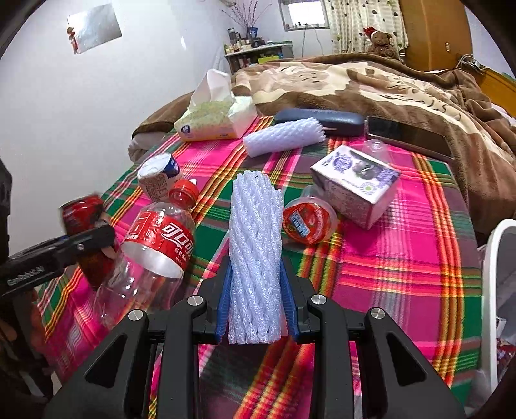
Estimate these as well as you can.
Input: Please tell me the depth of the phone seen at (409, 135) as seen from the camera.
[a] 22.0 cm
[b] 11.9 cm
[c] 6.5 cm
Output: a
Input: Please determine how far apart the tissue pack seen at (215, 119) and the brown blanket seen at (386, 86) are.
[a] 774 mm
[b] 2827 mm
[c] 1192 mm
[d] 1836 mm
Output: a
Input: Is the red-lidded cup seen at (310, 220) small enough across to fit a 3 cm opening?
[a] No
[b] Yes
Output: a
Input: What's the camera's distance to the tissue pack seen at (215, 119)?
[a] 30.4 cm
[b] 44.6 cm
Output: a
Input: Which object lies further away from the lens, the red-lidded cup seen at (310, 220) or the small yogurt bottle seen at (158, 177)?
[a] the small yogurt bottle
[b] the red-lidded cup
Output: a
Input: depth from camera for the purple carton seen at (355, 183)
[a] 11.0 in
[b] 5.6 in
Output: b
